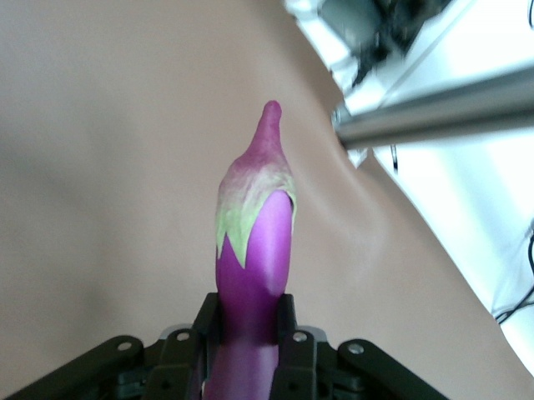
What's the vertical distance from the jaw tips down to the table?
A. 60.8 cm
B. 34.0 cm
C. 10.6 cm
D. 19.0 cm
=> D. 19.0 cm
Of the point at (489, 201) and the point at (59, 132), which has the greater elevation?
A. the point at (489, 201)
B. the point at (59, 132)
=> A. the point at (489, 201)
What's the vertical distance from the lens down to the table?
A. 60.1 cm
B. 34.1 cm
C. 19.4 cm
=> B. 34.1 cm
